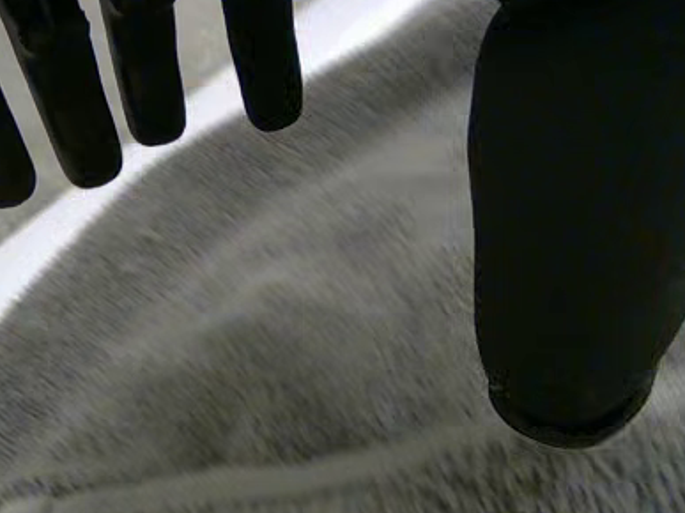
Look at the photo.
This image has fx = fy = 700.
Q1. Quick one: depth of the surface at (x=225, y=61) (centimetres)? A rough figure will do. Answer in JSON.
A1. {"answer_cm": 66}

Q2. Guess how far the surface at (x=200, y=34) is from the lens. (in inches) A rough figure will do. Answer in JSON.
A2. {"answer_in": 25}

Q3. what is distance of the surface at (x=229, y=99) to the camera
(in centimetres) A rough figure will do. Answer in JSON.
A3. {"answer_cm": 58}

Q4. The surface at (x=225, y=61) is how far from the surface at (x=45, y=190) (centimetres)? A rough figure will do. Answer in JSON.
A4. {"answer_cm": 22}

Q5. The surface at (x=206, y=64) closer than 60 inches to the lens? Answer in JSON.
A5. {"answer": true}

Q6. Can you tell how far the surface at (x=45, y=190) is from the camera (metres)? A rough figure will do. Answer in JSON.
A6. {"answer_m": 0.53}

